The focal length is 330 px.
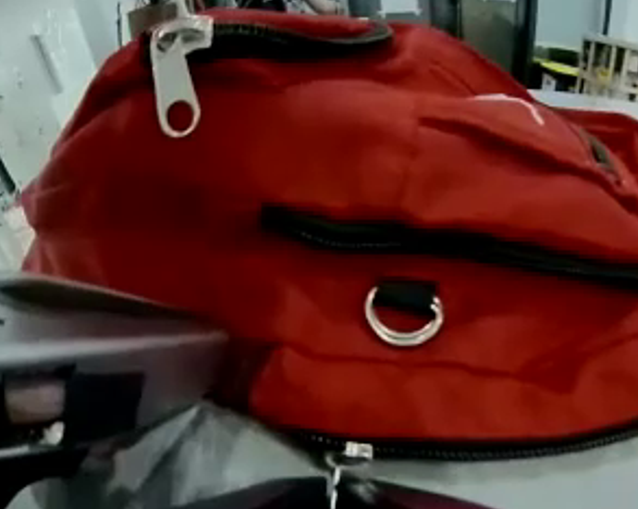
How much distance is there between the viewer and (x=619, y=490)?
0.075 m

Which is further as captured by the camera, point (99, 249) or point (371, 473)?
point (99, 249)

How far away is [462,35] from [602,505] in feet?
11.849

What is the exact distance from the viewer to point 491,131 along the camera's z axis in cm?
12.6

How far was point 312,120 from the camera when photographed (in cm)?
11.7

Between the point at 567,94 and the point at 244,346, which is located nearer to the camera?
the point at 244,346

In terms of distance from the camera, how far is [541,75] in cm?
280.1

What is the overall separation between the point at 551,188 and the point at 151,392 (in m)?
0.169

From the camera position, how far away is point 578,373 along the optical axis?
0.101 m

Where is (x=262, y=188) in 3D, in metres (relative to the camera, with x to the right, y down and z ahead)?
(-0.020, -0.024, 0.118)

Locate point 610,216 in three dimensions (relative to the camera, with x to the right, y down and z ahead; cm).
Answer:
(12.6, -2.2, 11.6)

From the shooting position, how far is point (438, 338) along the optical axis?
0.125 m

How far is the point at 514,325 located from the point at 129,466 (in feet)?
0.581

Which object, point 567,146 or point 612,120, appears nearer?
point 567,146

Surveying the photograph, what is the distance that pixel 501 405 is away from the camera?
10.2cm

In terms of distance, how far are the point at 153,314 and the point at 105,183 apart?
63 mm

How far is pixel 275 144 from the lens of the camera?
0.117 metres

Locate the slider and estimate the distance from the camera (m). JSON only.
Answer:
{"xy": [340, 455], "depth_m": 0.107}
